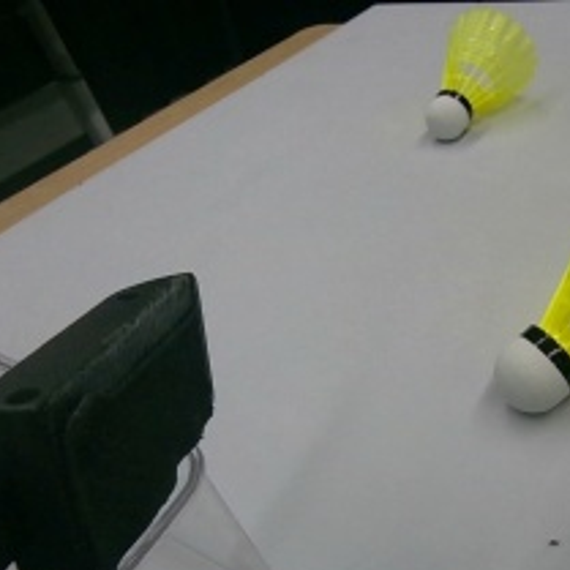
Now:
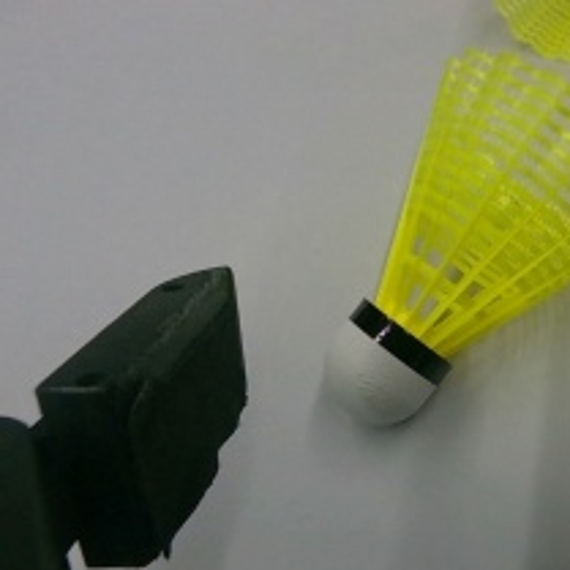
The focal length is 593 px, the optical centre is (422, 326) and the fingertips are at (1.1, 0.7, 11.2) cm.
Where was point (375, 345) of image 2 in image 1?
[535, 348]
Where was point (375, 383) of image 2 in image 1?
[532, 372]
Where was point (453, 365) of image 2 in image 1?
out of view
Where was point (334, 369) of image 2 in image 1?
[503, 364]
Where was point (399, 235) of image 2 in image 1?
[561, 286]
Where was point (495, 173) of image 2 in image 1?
out of view
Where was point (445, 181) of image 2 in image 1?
out of view
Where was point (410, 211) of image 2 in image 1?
out of view
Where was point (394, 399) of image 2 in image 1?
[542, 388]
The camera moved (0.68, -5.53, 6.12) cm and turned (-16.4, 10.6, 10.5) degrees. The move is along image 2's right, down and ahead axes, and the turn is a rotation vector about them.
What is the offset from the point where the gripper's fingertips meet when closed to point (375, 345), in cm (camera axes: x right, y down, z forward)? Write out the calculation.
Match in image 1: (535, 348)
Lens distortion: small
Corrected for the turn = (535, 348) rotated by (16.4, -10.6, -10.5) degrees = (412, 165)
Disparity in y = 165 - 345 = -180 px
Pixels from centre = 165 - 326 = -161 px
Depth = (focal length * move down - pixels from centre * move ahead) / disparity = (593 * (-5.53) - (-161) * 6.12) / (-180) = (-3279.29 - (-985.32)) / (-180) = -2293.97 / (-180) = 12.7 cm
Right of the camera = (x - centre x) * depth / focal length = (375 - 422) * 12.7 / 593 = -1.0 cm
Down from the camera = (y - centre y) * depth / focal length = (345 - 326) * 12.7 / 593 = 0.4 cm
Offset = (right, down, depth) - fingertips = (-1.0, 0.4, 12.7) - (1.1, 0.7, 11.2) = (-2.1, -0.3, 1.5) cm
Between the fingers? no
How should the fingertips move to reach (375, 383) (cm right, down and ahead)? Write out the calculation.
Match in image 1: (532, 372)
Lens distortion: small
Corrected for the turn = (532, 372) rotated by (16.4, -10.6, -10.5) degrees = (413, 190)
Disparity in y = 190 - 383 = -193 px
Pixels from centre = 190 - 326 = -136 px
Depth = (focal length * move down - pixels from centre * move ahead) / disparity = (593 * (-5.53) - (-136) * 6.12) / (-193) = (-3279.29 - (-832.32)) / (-193) = -2446.97 / (-193) = 12.7 cm
Right of the camera = (x - centre x) * depth / focal length = (375 - 422) * 12.7 / 593 = -1.0 cm
Down from the camera = (y - centre y) * depth / focal length = (383 - 326) * 12.7 / 593 = 1.2 cm
Offset = (right, down, depth) - fingertips = (-1.0, 1.2, 12.7) - (1.1, 0.7, 11.2) = (-2.1, 0.5, 1.5) cm
Between the fingers? maybe
